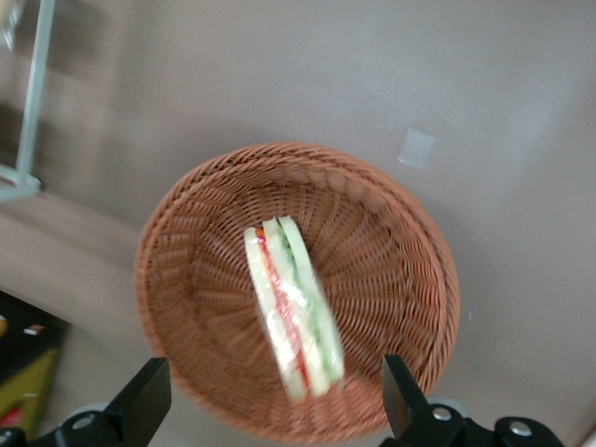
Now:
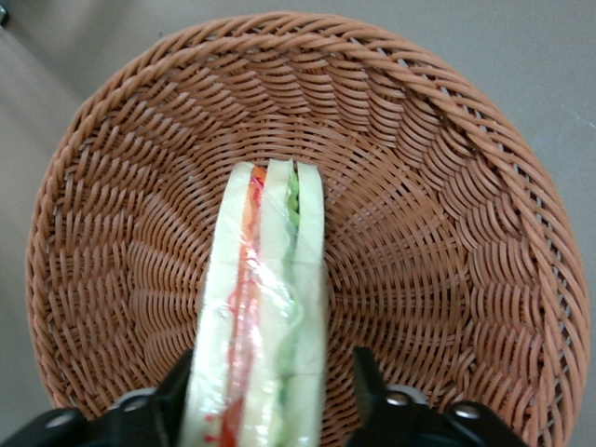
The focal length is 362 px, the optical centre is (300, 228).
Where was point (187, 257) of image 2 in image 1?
[234, 283]
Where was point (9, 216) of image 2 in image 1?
[104, 302]
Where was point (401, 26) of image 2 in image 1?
[304, 107]
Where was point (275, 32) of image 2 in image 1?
[241, 154]
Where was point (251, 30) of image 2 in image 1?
[228, 157]
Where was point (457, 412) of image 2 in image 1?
on the gripper
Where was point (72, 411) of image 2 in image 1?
on the gripper
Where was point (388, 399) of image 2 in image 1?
on the gripper
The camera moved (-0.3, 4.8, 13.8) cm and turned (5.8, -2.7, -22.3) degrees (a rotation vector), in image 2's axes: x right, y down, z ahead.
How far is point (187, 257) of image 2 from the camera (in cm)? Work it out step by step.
Match in image 1: (234, 283)
Lens distortion: small
Corrected for the turn = (234, 283) rotated by (-5.8, 2.7, 22.3) degrees = (227, 293)
Shift in x = 227 − 187 = 40 px
Pixels from centre = 227 − 300 = -73 px
Depth = (focal length × move right − pixels from centre × move ahead) ÷ shift = (362 × (-0.3) − (-73) × 13.8) ÷ 40 = (-108.6 − (-1007.4)) ÷ 40 = 898.8 ÷ 40 = 22.5 cm
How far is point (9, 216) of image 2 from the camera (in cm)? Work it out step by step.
Match in image 1: (104, 302)
Lens distortion: small
Corrected for the turn = (104, 302) rotated by (-5.8, 2.7, 22.3) degrees = (102, 261)
Shift in x = 102 − 9 = 93 px
Pixels from centre = 102 − 300 = -198 px
Depth = (focal length × move right − pixels from centre × move ahead) ÷ shift = (362 × (-0.3) − (-198) × 13.8) ÷ 93 = (-108.6 − (-2732.4)) ÷ 93 = 2623.8 ÷ 93 = 28.2 cm
